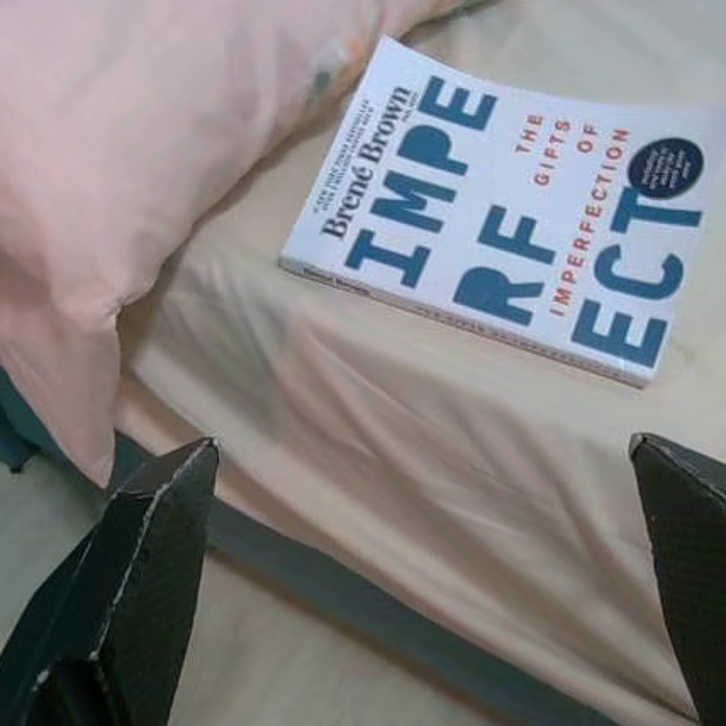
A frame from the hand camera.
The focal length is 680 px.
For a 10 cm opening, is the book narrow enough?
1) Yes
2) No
2)
